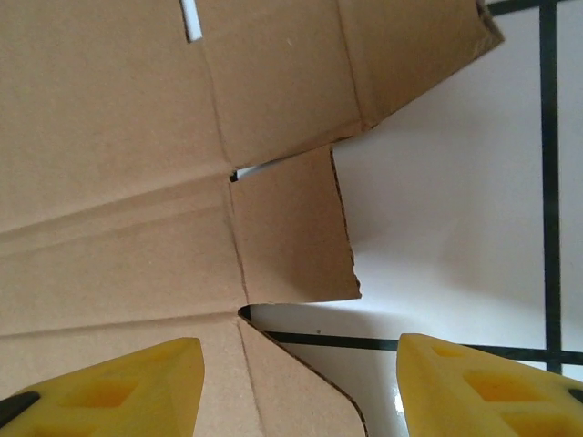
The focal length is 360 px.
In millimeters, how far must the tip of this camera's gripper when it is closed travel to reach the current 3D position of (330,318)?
36

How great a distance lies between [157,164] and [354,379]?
0.367ft

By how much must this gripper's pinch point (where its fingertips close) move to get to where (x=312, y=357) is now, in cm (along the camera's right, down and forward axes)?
(0.6, 1.5, 3.8)

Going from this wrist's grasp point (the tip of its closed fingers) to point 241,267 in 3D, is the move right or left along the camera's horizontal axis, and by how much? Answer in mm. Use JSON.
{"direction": "left", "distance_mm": 21}

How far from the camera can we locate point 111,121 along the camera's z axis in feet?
0.498

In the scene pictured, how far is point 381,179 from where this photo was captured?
0.381ft

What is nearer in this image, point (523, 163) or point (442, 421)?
point (442, 421)

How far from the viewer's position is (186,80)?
13.7 cm

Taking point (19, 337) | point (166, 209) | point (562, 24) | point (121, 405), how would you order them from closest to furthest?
point (121, 405), point (562, 24), point (166, 209), point (19, 337)

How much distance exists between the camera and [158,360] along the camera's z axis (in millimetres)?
77

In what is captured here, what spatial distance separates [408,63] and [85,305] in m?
0.170

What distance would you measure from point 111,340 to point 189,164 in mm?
92

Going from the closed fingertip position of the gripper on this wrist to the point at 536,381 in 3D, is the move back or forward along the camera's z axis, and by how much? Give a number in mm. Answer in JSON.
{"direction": "back", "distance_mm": 28}

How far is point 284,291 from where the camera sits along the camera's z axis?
0.434 ft

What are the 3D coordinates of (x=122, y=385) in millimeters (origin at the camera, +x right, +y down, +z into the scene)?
(-33, 32, 70)

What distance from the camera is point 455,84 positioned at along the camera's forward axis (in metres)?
0.106

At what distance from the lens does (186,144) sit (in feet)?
0.459

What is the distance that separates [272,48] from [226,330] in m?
0.107

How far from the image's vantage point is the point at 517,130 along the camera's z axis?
10.2 cm

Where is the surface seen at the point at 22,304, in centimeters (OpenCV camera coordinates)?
(-14.0, 4.3, 18.5)

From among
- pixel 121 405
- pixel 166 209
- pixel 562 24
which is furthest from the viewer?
pixel 166 209

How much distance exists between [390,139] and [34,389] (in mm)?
109

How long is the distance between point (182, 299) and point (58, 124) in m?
0.099

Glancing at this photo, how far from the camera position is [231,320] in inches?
5.57

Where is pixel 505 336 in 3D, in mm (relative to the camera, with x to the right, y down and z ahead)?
(65, 35, 108)

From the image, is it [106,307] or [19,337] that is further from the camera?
[19,337]

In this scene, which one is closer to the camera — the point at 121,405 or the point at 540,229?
the point at 121,405
